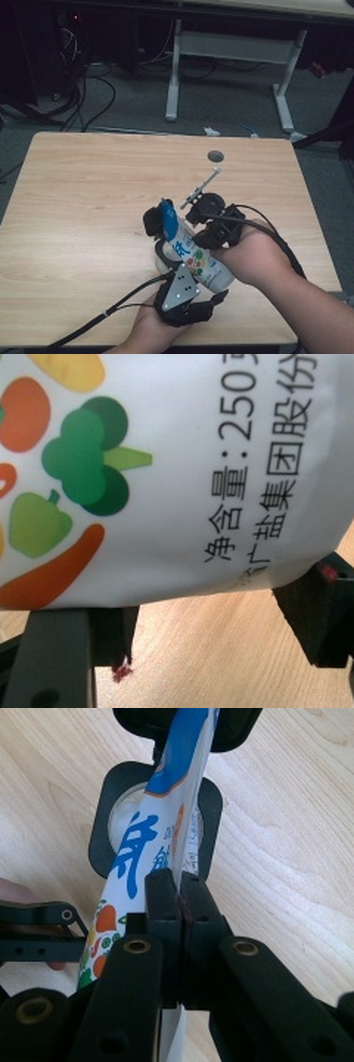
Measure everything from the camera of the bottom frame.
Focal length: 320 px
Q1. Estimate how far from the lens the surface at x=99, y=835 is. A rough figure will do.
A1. about 19 cm

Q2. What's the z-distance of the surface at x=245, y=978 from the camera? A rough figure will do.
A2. about 7 cm

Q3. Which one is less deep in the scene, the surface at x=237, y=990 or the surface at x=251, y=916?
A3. the surface at x=237, y=990

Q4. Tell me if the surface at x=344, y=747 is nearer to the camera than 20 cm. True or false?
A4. false

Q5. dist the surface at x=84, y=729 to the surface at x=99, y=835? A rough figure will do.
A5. about 14 cm

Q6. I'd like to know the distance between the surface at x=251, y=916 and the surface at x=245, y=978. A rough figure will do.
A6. about 22 cm

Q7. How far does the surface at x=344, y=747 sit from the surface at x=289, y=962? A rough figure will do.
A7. about 20 cm

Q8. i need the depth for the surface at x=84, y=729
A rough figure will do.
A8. about 27 cm

